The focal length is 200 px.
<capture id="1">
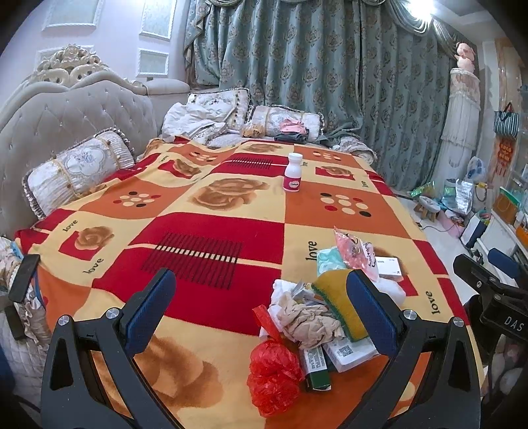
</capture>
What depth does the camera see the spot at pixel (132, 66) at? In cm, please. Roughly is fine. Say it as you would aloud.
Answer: one hundred six centimetres
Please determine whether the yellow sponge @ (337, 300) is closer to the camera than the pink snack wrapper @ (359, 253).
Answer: yes
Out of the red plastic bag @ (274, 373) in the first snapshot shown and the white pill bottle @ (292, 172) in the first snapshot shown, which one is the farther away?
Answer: the white pill bottle
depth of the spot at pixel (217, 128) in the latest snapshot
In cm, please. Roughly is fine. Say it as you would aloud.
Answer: one hundred fifty-five centimetres
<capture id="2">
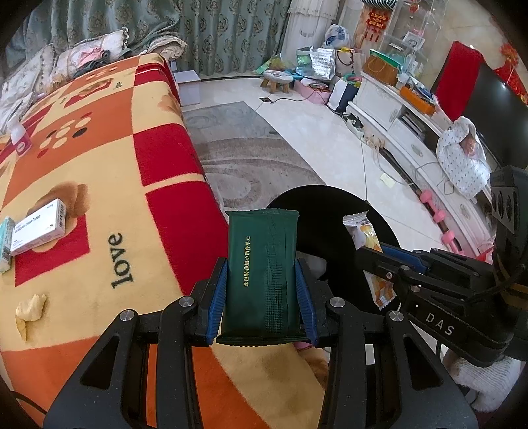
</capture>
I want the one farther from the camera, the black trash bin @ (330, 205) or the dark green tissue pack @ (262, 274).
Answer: the black trash bin
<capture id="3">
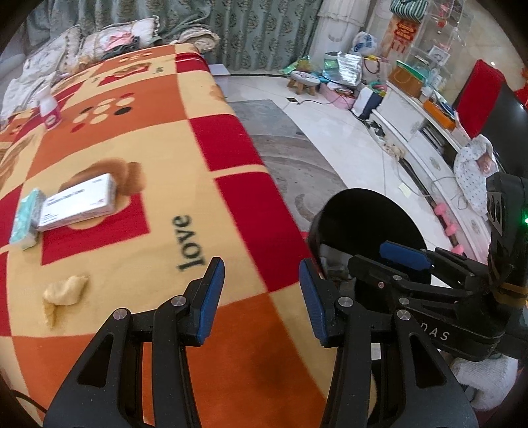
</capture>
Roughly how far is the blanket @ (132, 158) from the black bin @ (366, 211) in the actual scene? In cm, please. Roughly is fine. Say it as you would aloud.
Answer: thirty-five centimetres
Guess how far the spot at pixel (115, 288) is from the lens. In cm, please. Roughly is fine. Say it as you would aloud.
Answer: fourteen centimetres
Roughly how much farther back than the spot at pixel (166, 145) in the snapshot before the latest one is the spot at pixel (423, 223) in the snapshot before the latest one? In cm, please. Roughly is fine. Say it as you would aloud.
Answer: seventy-one centimetres
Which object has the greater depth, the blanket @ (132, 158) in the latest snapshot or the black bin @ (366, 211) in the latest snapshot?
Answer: the black bin
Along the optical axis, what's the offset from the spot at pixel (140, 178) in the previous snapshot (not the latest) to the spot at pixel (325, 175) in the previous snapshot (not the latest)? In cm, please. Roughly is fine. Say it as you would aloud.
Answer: seventy-nine centimetres
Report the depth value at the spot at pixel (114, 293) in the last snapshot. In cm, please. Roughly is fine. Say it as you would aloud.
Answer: thirteen centimetres
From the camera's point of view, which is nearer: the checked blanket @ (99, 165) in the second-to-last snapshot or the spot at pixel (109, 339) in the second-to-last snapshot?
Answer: the spot at pixel (109, 339) in the second-to-last snapshot
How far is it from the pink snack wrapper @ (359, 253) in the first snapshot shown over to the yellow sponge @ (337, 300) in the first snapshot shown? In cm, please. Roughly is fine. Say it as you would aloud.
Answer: eleven centimetres
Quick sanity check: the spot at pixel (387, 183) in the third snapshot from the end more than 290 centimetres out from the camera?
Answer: no
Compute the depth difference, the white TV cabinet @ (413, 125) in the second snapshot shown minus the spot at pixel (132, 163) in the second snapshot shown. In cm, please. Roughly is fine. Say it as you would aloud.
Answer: eighty centimetres
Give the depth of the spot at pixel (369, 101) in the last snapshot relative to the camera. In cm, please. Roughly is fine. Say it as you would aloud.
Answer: one hundred thirty-two centimetres
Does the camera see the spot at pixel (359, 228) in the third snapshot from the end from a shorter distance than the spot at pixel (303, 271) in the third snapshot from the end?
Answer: no
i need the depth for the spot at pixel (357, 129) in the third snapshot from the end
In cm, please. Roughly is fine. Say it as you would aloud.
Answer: one hundred sixty-five centimetres
